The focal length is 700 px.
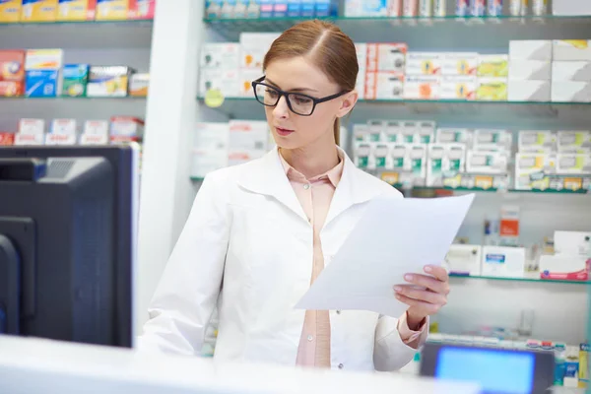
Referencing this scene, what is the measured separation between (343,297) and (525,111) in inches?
87.4

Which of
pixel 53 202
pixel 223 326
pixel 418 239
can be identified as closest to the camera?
pixel 53 202

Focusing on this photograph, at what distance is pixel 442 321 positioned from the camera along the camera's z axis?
11.6 feet

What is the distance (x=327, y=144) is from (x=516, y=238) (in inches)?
68.6

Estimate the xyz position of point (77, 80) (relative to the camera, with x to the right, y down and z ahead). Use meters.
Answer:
(-1.19, -0.64, 3.82)

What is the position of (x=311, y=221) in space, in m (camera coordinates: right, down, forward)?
(0.04, 0.07, 1.89)

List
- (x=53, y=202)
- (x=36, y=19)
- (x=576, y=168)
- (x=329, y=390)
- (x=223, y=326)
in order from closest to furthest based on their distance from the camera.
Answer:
(x=329, y=390)
(x=53, y=202)
(x=223, y=326)
(x=576, y=168)
(x=36, y=19)

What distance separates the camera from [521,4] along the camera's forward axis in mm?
3320

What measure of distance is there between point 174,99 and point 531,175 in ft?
5.73

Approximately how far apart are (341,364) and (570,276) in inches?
68.9

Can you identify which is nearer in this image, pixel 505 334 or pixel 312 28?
pixel 312 28

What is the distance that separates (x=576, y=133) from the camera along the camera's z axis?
10.4 ft

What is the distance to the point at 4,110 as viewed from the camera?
4273 mm

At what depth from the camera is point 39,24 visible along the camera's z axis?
3.92 metres

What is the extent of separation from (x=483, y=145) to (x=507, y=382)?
231cm

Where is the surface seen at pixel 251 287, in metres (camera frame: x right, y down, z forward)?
(-0.11, 0.23, 1.81)

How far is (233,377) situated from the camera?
58 cm

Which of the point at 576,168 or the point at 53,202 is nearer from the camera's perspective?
the point at 53,202

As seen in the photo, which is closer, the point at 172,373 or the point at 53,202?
the point at 172,373

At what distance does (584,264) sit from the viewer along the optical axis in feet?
10.2

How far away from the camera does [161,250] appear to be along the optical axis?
135 inches

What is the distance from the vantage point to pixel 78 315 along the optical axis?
97 cm

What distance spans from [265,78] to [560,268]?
192 cm
